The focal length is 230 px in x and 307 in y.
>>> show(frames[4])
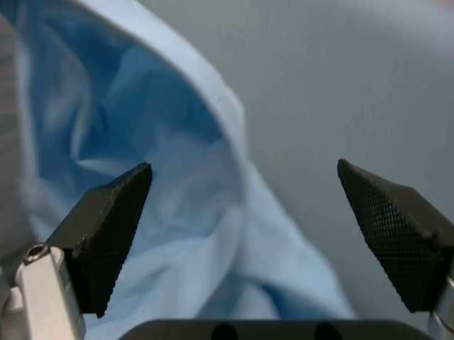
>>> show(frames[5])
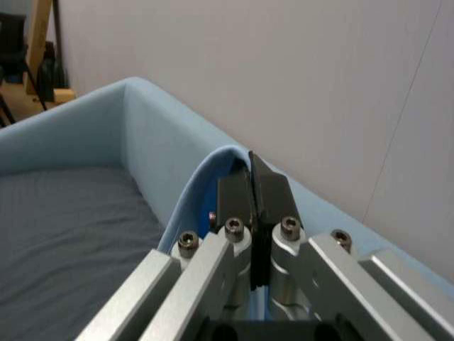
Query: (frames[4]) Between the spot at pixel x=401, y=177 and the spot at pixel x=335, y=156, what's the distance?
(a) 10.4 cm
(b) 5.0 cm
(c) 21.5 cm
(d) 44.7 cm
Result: (a) 10.4 cm
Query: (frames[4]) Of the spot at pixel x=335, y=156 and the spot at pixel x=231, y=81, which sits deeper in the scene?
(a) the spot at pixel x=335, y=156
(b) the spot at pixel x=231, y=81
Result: (b) the spot at pixel x=231, y=81
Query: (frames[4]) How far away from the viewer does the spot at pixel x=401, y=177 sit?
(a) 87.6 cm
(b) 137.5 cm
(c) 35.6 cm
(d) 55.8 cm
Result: (c) 35.6 cm
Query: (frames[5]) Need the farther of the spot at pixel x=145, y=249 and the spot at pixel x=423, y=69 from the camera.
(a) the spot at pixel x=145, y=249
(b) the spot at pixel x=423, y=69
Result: (a) the spot at pixel x=145, y=249
